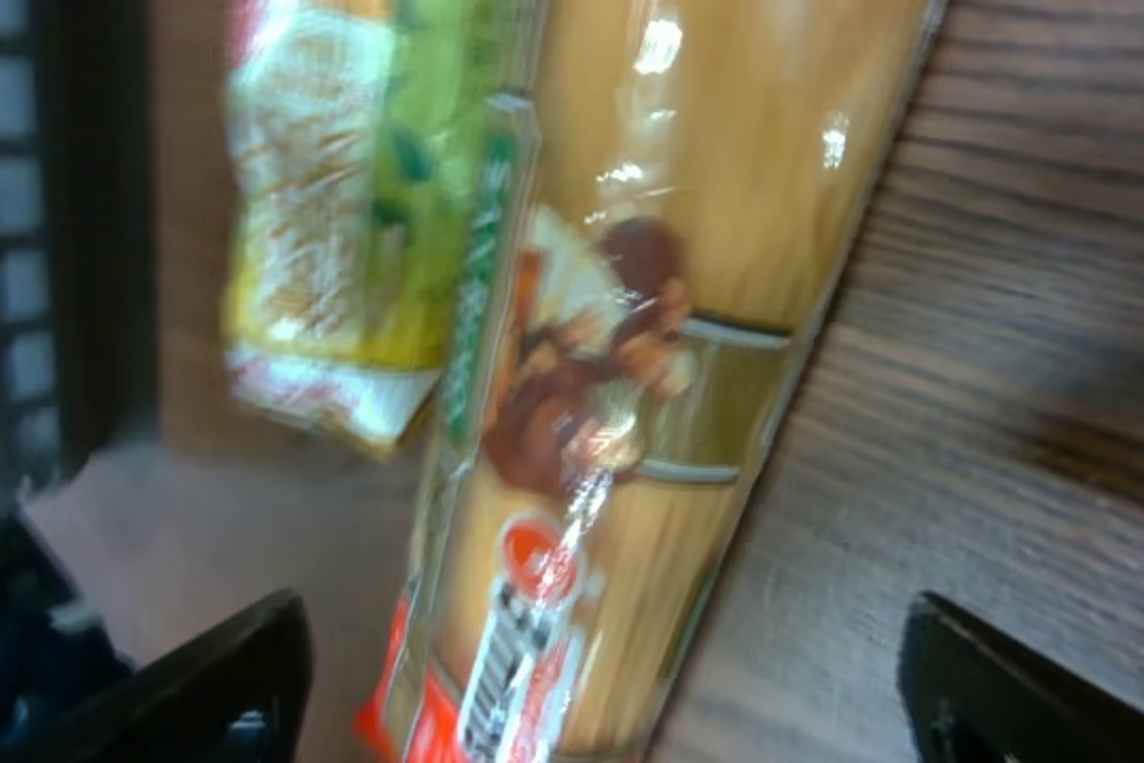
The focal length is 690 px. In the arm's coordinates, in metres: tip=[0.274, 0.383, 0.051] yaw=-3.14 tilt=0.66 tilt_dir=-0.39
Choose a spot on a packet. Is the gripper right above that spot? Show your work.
Packet: at (691, 138)
Going straight down, the gripper lands at: (783, 495)
Error right in the picture: about -0.005 m
Error up in the picture: about 0.069 m
Picture right, in the arm's axes = (cos(yaw), sin(yaw)) = (cos(-3.14), sin(-3.14)) = (-1.000, -0.002)
Picture up, in the arm's axes = (-sin(yaw), cos(yaw)) = (0.002, -1.000)
Move = error right * picture right + error up * picture up = -0.005 * (-1.000, -0.002) + 0.069 * (0.002, -1.000) = (0.005, -0.069) m
New position = tip + move = (0.274, 0.383) + (0.005, -0.069) = (0.279, 0.314) m
Distance to move = sqrt(0.005^2 + (-0.069)^2) = 0.069 m
Lined up (within 0.02 m)? 0.069 >= 0.02, so no
